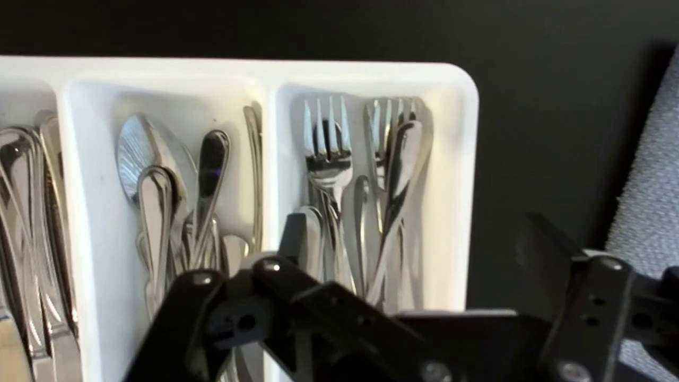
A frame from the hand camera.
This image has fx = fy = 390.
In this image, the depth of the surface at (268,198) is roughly 190 mm.
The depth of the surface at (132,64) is 174 mm.
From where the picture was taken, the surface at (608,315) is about 87 mm away.
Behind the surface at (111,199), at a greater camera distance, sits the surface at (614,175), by 36 mm.
